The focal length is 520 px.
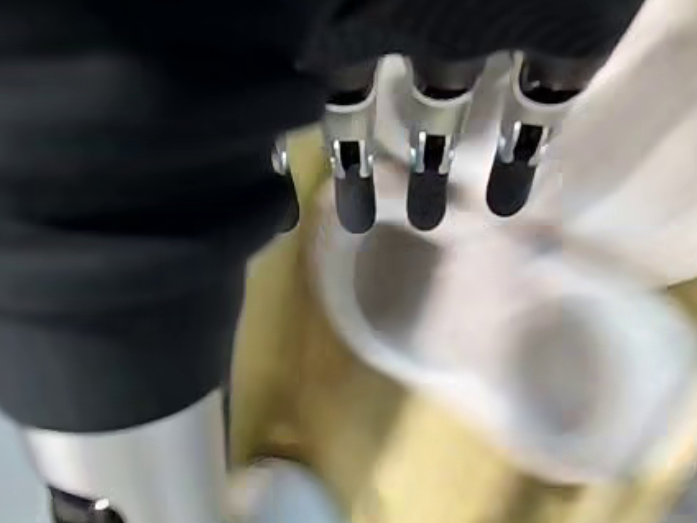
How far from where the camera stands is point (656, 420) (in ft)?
0.560

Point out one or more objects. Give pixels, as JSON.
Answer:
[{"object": "blurred slipper", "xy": [516, 321]}]

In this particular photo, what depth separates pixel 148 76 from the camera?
4.4cm

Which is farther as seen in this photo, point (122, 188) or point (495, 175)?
point (495, 175)

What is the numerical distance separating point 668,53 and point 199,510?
203 millimetres

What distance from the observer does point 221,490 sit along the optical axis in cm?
7.0

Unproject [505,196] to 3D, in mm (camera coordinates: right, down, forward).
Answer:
(46, -19, 158)

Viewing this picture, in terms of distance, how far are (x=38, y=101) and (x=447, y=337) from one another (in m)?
0.219

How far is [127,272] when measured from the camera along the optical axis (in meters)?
0.048

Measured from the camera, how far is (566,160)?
0.692ft

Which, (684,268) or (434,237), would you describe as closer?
(684,268)

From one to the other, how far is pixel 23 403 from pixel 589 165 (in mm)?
202

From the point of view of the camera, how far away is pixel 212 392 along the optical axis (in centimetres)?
6.1

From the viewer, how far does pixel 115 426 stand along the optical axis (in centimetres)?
5.5

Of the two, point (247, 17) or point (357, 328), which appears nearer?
point (247, 17)

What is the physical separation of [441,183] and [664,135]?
0.084m

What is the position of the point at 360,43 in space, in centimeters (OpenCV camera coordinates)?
(0.1, -2.6, 6.7)

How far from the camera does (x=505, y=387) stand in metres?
0.220
